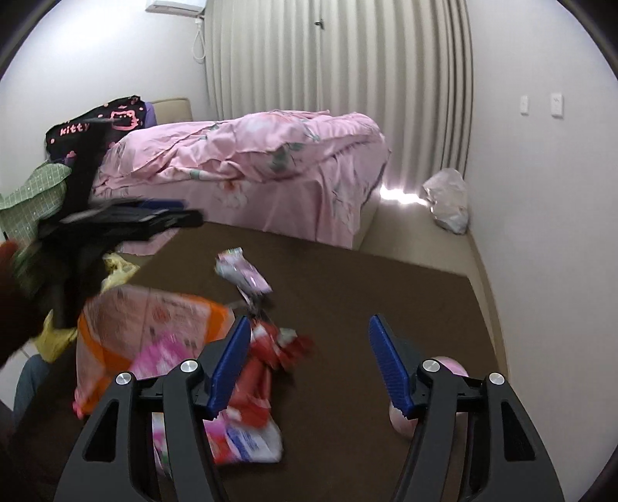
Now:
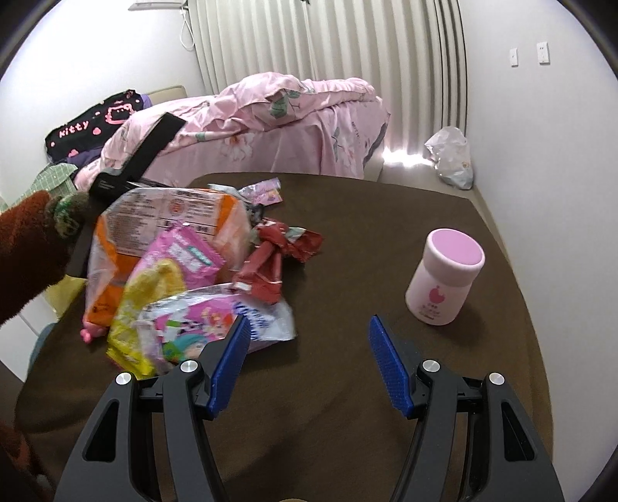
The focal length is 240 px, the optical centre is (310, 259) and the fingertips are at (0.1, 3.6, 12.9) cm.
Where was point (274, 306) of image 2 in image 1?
[263, 428]
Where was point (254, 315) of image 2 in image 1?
[245, 438]
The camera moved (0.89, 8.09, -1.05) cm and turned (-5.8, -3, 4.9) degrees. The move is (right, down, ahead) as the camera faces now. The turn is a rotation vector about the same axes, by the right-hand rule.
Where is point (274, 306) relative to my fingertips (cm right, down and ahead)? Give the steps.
Match in image 1: (263, 428)
Lens distortion: too large to triangulate
Depth by eye: about 17.0 cm
Right of the camera = (x - centre x) * depth / focal length = (274 - 310) * 17.0 / 240 = -2.5 cm
Down from the camera = (y - centre y) * depth / focal length = (306 - 259) * 17.0 / 240 = 3.3 cm
Offset = (right, down, depth) - fingertips = (-2.5, 3.3, 17.0) - (0.1, 3.6, 12.9) = (-2.6, -0.3, 4.1) cm
Between the fingers? no
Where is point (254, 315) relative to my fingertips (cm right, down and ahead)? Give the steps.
Match in image 1: (245, 438)
Lens distortion: too large to triangulate
Depth by eye: about 16.0 cm
Right of the camera: about -3.9 cm
Down from the camera: about 3.8 cm
Offset = (right, down, depth) - fingertips = (-3.9, 3.8, 16.0) - (0.1, 3.6, 12.9) = (-4.0, 0.2, 3.1) cm
Between the fingers? no
